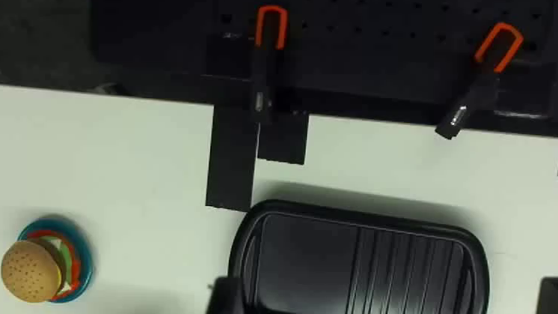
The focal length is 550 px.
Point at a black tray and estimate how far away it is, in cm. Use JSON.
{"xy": [366, 282], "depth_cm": 57.8}
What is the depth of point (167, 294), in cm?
63.2
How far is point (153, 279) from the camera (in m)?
0.632
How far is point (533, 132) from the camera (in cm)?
52.3
